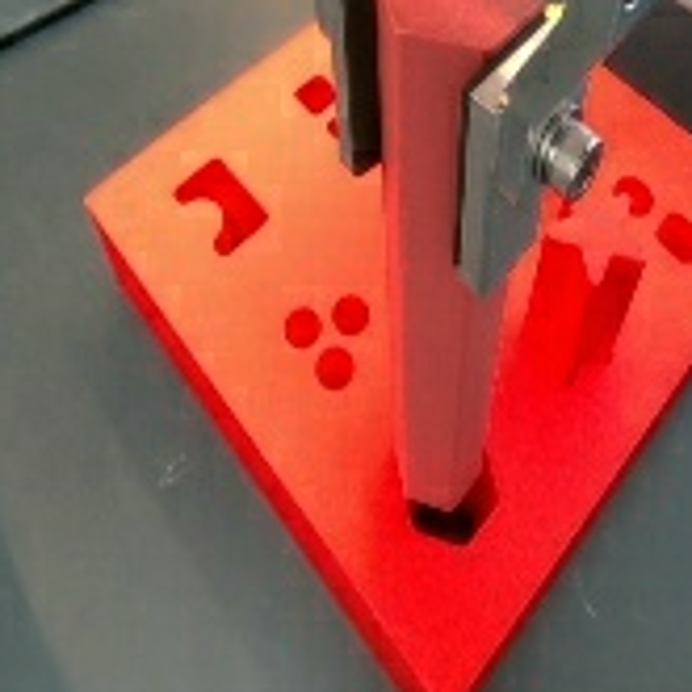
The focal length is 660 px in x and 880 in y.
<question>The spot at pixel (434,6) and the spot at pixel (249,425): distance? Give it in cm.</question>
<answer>Roughly 15.6 cm in a straight line.</answer>
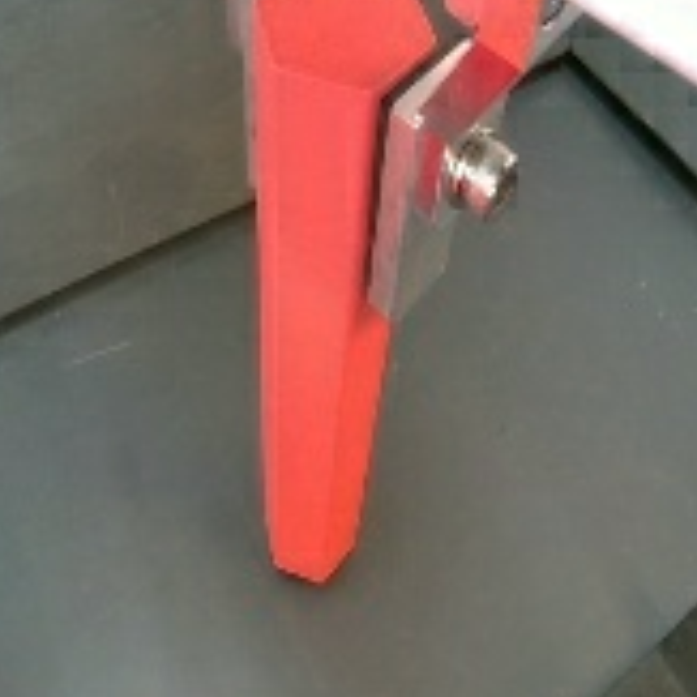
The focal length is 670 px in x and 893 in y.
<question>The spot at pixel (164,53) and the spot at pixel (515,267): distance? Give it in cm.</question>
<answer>Roughly 17.3 cm in a straight line.</answer>
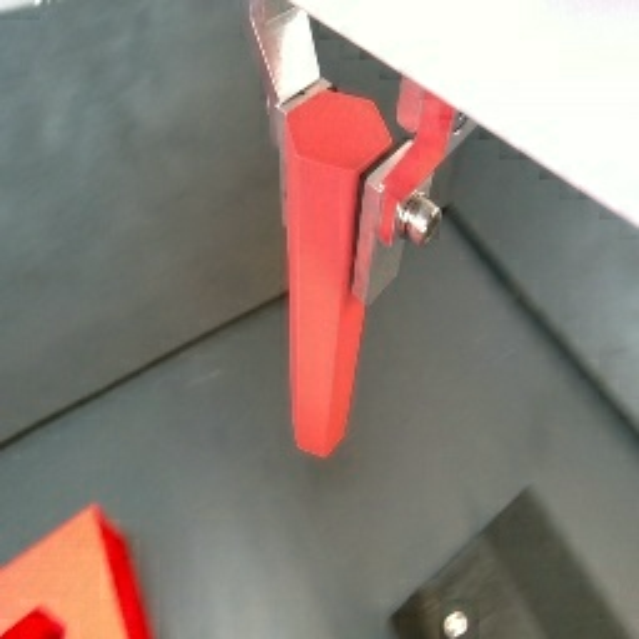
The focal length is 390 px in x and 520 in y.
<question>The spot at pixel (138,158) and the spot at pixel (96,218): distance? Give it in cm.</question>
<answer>Roughly 4.7 cm in a straight line.</answer>
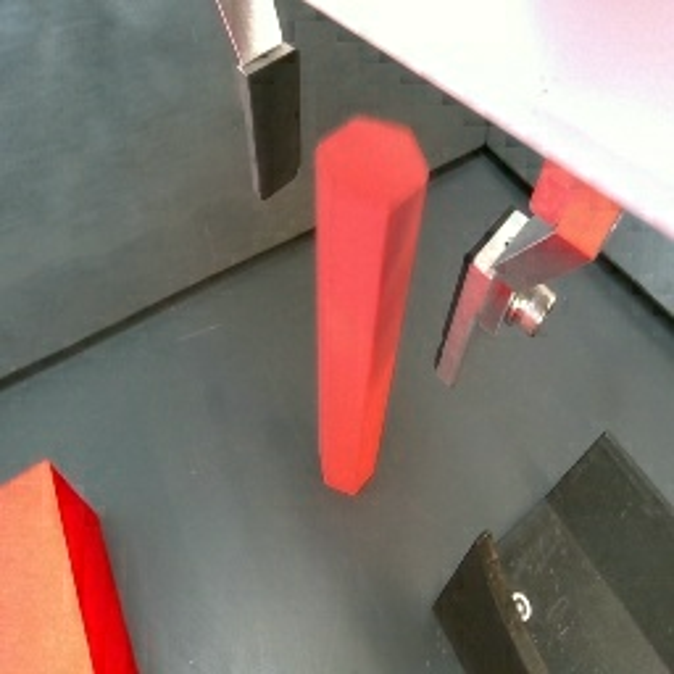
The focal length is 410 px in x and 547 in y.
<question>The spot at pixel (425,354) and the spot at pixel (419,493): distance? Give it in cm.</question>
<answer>Roughly 7.4 cm in a straight line.</answer>
